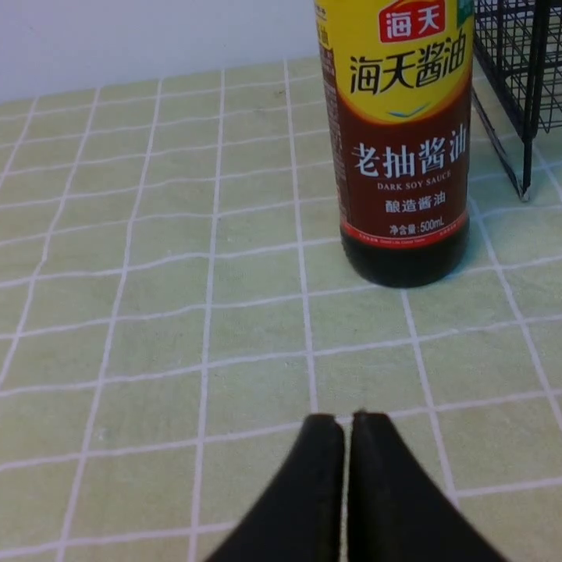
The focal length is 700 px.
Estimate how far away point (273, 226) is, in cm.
39.2
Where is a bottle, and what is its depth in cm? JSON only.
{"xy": [395, 41], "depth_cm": 25.7}
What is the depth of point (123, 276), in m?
0.37
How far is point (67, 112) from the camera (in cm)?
52.6
